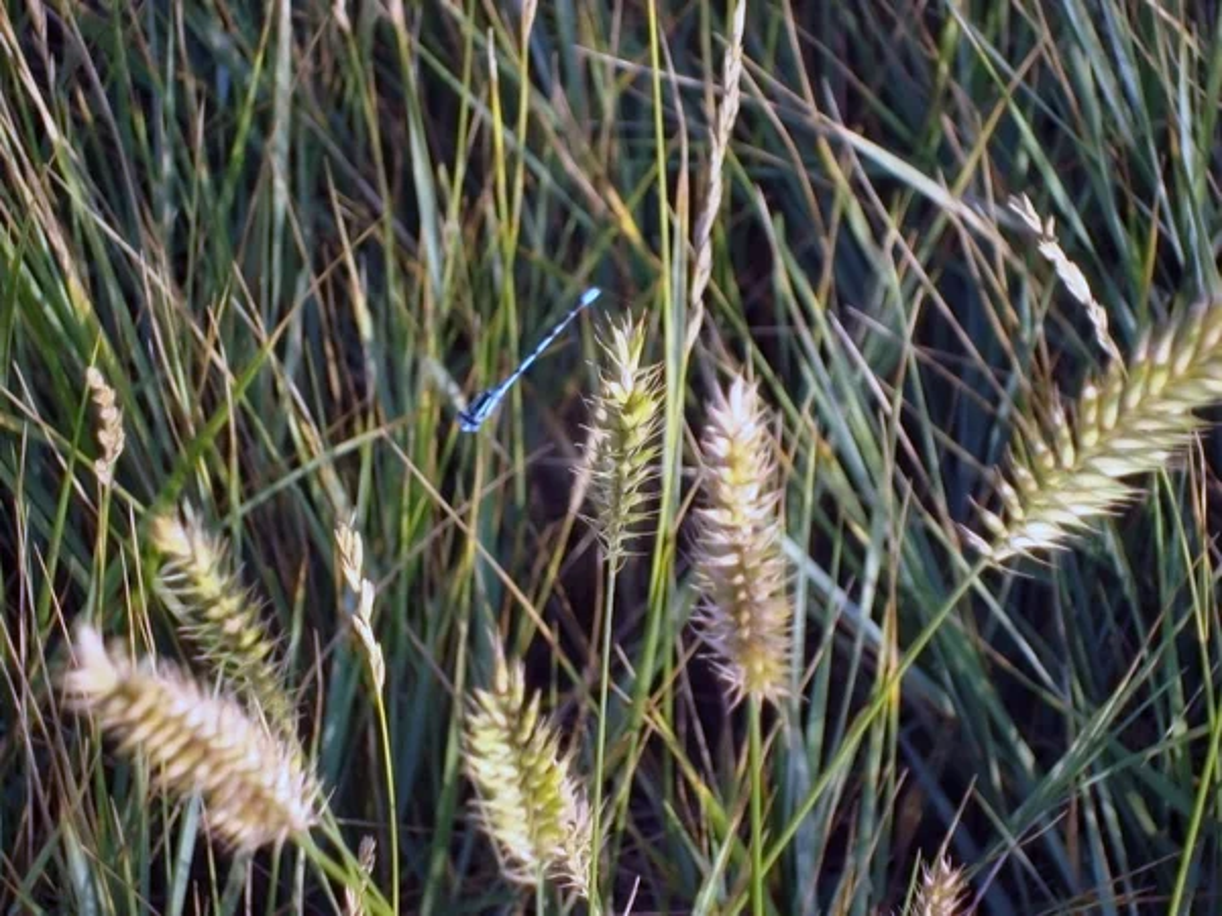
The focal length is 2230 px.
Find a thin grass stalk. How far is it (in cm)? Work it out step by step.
Location: (618, 499)
Endpoints: (593, 898), (630, 320)
Size in the image = sqrt((630 - 593)^2 + (898 - 320)^2) = 579 px
Physical size: about 10.0 cm
Depth = focal length * physical size / size in the image = 2230 * 10.0 / 579 = 38.5 cm
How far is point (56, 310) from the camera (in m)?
0.545
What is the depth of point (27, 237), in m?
0.531
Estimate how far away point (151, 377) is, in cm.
54.9
